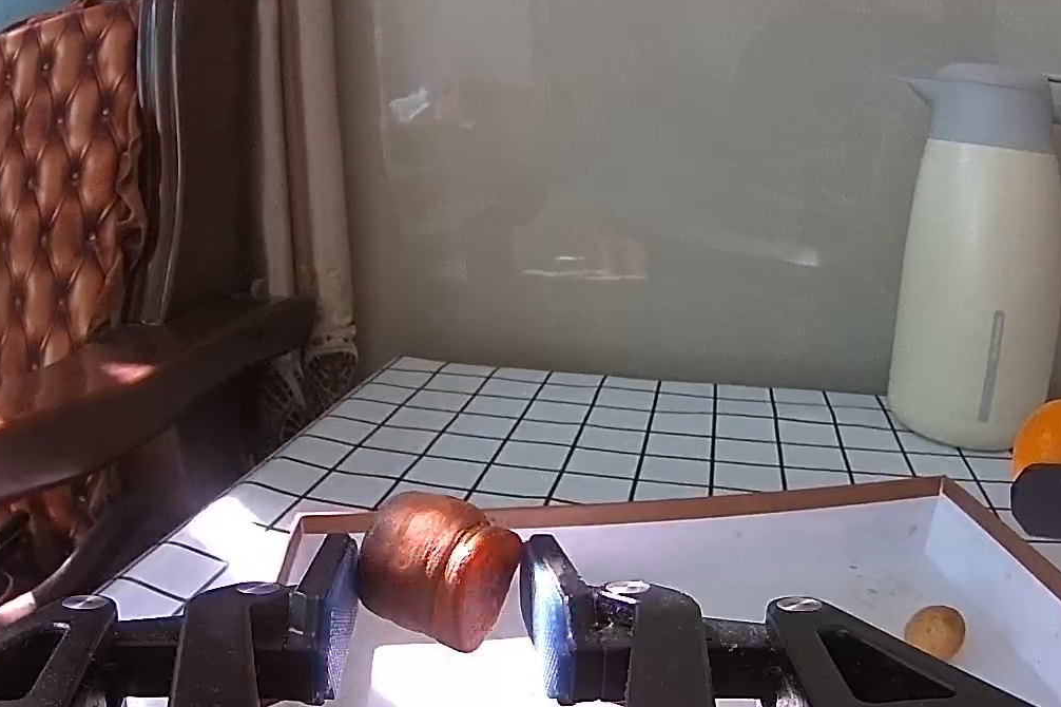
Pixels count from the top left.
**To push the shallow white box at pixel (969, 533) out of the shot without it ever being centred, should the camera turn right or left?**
left

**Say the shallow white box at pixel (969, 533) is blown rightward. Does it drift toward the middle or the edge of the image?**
the edge

